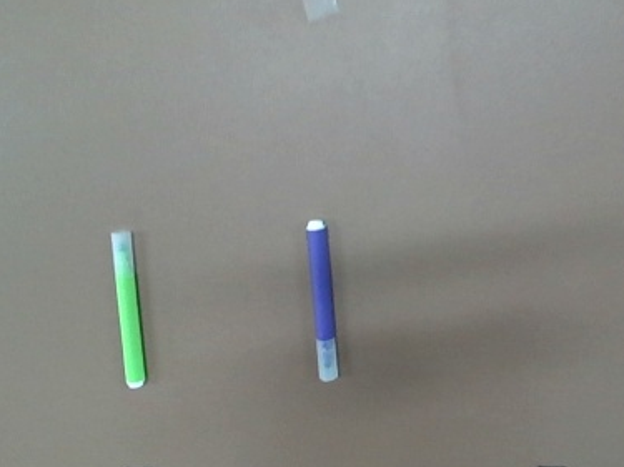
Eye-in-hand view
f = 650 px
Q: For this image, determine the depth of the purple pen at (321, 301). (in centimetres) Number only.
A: 52
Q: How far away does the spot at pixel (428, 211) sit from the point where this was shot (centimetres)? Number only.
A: 50
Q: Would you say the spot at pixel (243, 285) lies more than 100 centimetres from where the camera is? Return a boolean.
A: False
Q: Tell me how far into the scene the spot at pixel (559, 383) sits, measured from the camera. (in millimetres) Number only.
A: 507
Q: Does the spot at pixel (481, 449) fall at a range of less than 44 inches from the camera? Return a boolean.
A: True
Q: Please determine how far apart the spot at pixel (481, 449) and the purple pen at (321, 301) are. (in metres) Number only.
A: 0.18
